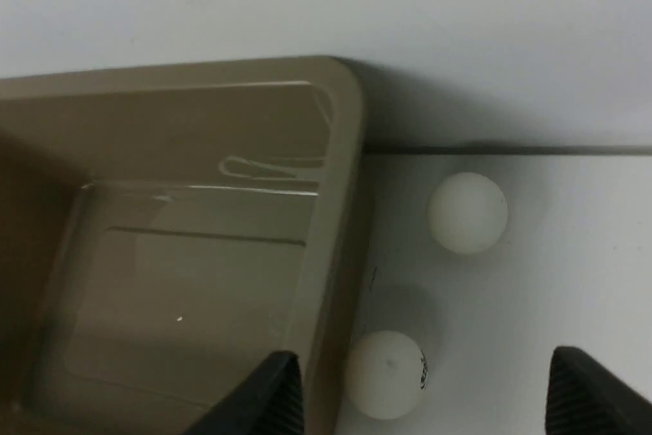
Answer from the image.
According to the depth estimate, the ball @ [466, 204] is 0.271 m from the camera.
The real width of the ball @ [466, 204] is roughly 0.038 m.
